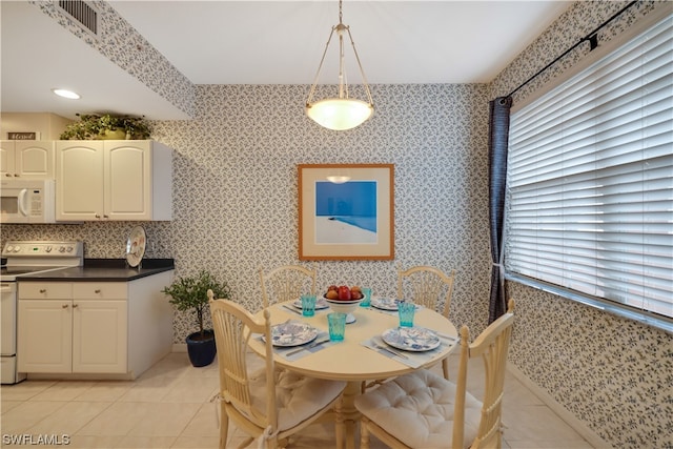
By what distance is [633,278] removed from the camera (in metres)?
1.49

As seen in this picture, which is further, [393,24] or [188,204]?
[188,204]

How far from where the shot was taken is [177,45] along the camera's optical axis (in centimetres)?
224

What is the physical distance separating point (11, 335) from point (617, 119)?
177 inches

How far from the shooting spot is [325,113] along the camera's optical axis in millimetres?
1587

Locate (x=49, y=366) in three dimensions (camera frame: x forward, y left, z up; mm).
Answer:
(2289, 2342, -1160)

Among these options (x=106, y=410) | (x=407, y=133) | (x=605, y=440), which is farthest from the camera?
(x=407, y=133)

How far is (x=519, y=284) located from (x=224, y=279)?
2781 millimetres

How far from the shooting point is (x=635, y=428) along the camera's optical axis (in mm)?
1445

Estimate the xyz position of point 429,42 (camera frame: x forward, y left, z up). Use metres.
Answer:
(2.21, -0.74, 1.44)

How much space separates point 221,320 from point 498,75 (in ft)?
10.4

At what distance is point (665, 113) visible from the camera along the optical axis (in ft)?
4.41

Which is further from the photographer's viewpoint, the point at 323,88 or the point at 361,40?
the point at 323,88

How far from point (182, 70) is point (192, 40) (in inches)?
22.6

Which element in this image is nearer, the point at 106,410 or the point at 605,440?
the point at 605,440

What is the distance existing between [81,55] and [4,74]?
767 millimetres

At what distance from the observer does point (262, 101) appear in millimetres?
2898

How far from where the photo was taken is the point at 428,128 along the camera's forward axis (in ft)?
9.47

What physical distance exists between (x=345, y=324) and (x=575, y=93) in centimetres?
211

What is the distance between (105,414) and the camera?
6.42ft

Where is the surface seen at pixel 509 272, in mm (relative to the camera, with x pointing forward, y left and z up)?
(2574, -1590, -445)

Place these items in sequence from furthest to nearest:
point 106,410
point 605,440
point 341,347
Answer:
point 106,410 → point 605,440 → point 341,347

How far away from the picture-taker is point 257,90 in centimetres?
290
